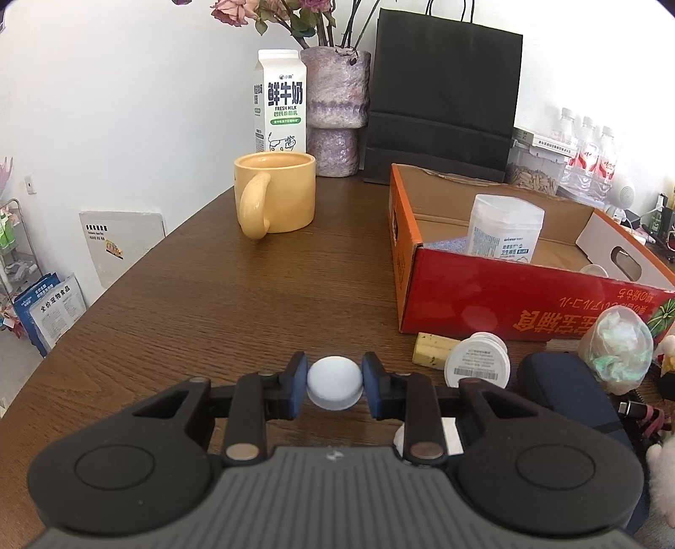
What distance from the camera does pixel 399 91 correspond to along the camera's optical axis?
0.46 m

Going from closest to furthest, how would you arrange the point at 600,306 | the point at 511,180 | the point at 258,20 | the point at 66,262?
the point at 600,306
the point at 258,20
the point at 511,180
the point at 66,262

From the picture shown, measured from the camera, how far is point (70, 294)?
1.01 meters

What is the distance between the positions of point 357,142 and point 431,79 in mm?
182

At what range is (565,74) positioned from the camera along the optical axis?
428mm

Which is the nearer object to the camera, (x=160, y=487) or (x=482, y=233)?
(x=160, y=487)

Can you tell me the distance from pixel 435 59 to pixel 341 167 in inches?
10.42

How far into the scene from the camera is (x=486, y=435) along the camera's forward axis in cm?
6.1

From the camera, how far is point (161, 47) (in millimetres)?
524

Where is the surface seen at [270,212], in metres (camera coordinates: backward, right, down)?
(-0.332, -0.072, -0.075)

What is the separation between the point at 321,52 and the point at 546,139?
399 millimetres

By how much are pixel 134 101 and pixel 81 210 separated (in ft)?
1.59

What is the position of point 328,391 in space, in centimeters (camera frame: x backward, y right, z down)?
(-12.4, -0.3, 4.5)

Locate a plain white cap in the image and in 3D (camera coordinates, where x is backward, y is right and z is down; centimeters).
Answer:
(333, 382), at (-12.6, -0.1, 4.1)

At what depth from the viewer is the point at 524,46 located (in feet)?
1.39

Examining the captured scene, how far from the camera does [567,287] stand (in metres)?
0.18

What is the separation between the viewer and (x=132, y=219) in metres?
0.81
